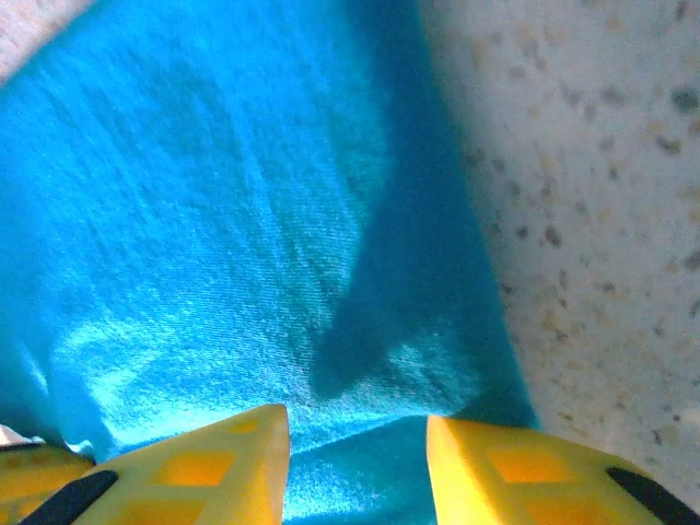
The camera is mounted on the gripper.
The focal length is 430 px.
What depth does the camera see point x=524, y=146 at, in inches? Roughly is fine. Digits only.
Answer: 3
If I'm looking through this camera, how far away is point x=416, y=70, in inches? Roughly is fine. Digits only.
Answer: 3
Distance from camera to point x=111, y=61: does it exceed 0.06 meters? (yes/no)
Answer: Yes
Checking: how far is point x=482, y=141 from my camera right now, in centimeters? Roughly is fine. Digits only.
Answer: 7
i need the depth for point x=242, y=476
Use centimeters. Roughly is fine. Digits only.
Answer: 6
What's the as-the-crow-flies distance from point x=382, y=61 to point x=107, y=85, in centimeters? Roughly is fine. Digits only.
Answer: 7
